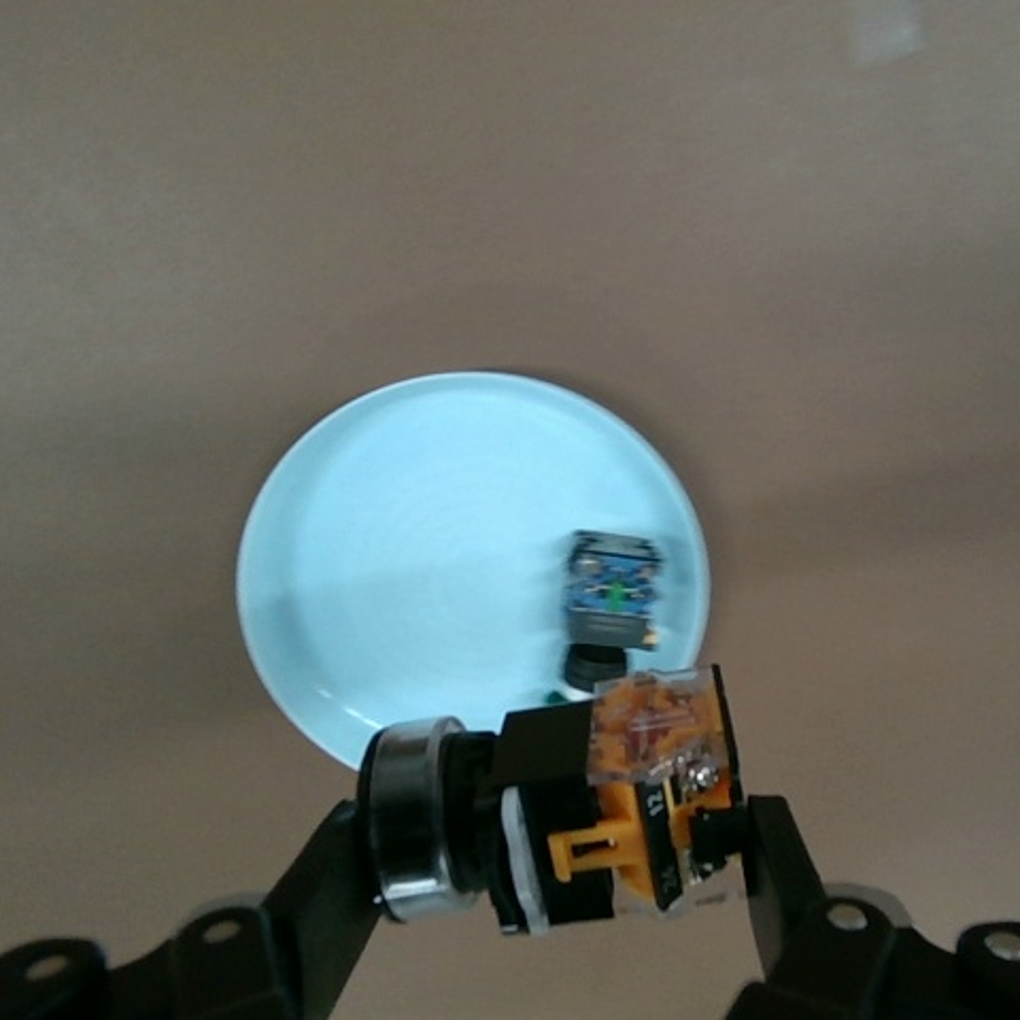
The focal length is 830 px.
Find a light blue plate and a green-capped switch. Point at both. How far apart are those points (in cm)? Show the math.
Light blue plate: at (355, 555), depth ≈ 33.8 cm
Green-capped switch: at (619, 589), depth ≈ 32.5 cm
Offset across the image ≈ 10.9 cm
Depth offset = 33.8 − 32.5 = 1.3 cm
Straight-line distance = √(offset across the image² + depth offset²) = √(10.9² + 1.3²) = 11.0 cm
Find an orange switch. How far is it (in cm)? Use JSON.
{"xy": [610, 821], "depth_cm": 13.7}
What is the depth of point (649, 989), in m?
0.426
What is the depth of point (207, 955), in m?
0.104
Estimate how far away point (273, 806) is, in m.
0.370
